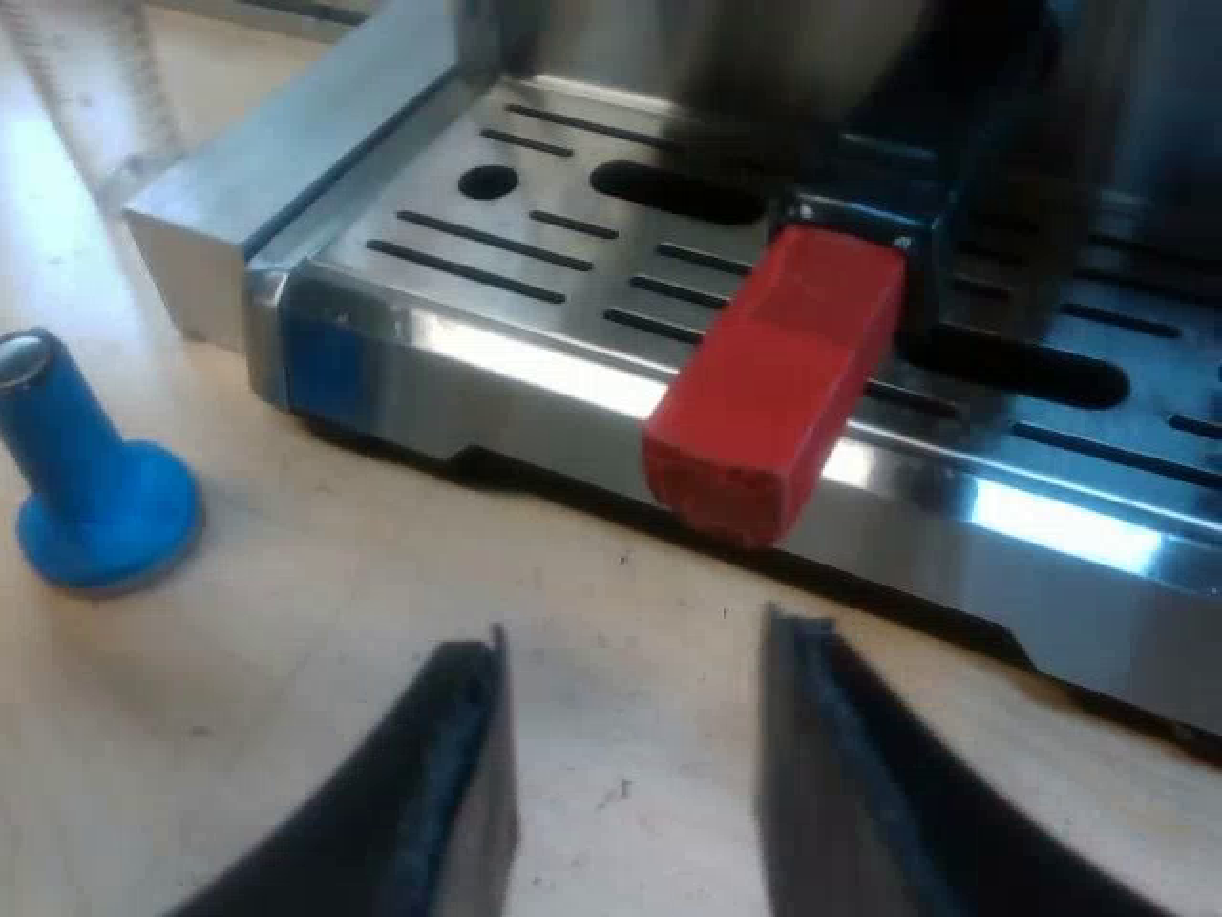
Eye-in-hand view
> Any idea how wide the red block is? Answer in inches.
1.0 inches.
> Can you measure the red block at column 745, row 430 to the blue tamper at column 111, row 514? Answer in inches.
9.1 inches.
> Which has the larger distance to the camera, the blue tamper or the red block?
The blue tamper.
